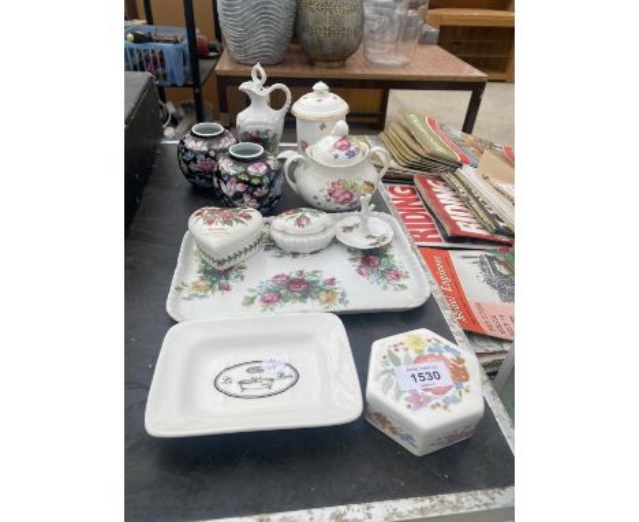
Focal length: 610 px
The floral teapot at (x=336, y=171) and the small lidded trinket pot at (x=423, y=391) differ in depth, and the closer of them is the small lidded trinket pot.
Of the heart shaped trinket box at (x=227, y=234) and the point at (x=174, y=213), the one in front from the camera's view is the heart shaped trinket box at (x=227, y=234).
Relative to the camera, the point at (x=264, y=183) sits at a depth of 76.7 cm.
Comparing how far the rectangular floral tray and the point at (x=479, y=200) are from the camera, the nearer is the rectangular floral tray.
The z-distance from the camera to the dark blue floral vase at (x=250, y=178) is 75.8 cm.
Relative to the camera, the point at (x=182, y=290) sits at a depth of 67.8 cm.
